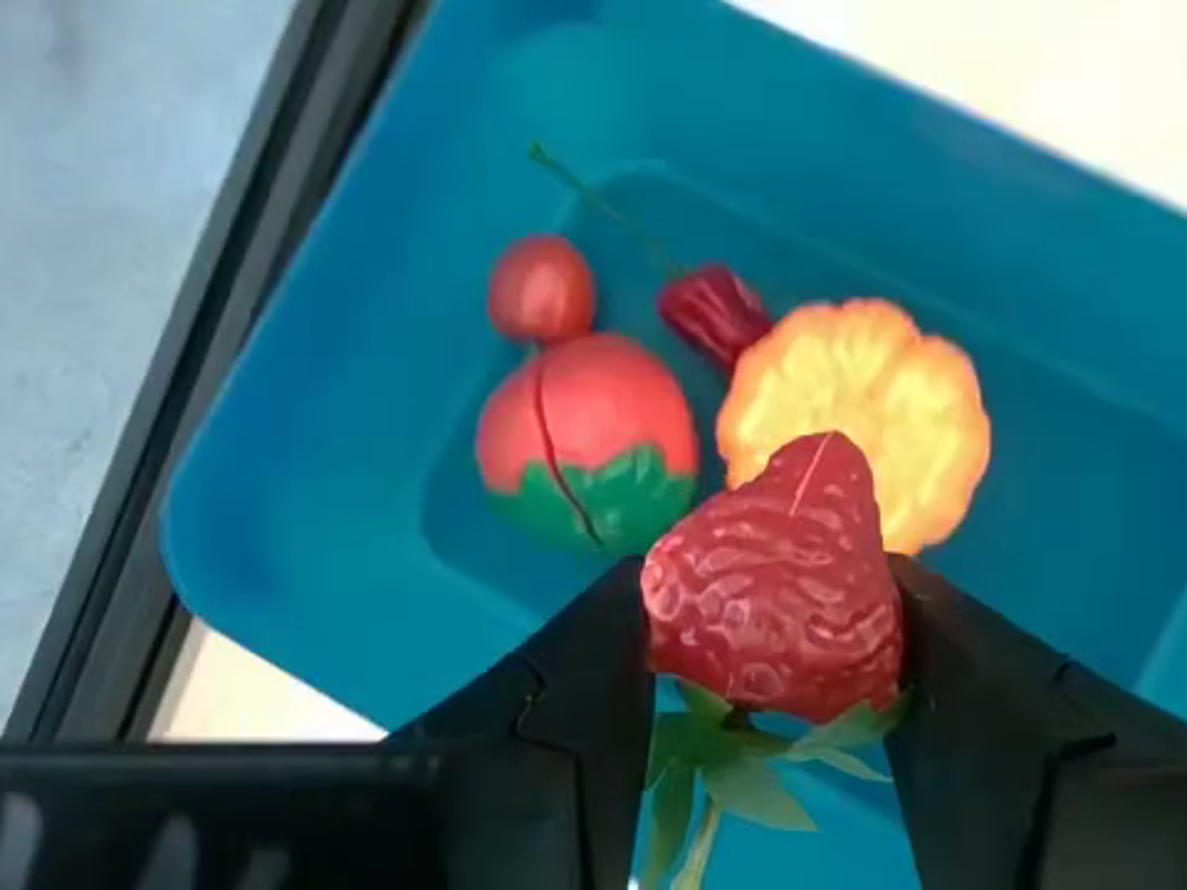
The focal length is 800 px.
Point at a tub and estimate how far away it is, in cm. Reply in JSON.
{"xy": [340, 423], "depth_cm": 14.5}
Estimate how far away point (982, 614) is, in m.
0.083
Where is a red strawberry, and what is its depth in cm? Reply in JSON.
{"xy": [775, 594], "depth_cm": 8.3}
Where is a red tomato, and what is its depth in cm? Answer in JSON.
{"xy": [584, 446], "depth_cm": 14.5}
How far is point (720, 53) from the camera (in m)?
0.129
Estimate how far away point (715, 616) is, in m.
0.084
